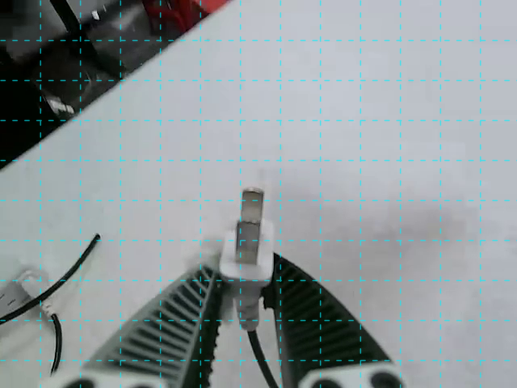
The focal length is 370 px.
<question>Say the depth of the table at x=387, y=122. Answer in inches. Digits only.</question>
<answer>11.6</answer>
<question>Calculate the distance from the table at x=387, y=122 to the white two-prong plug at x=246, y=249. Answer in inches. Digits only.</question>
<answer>8.8</answer>
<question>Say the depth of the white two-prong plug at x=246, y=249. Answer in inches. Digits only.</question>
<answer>4.5</answer>
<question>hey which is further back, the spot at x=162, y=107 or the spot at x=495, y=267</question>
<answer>spot at x=162, y=107</answer>
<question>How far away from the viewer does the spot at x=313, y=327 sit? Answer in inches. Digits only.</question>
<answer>3.7</answer>
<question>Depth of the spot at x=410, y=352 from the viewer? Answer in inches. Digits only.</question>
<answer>8.4</answer>
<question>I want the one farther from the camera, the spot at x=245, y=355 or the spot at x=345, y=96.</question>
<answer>spot at x=345, y=96</answer>
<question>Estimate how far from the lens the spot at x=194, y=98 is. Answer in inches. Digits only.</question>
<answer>13.3</answer>
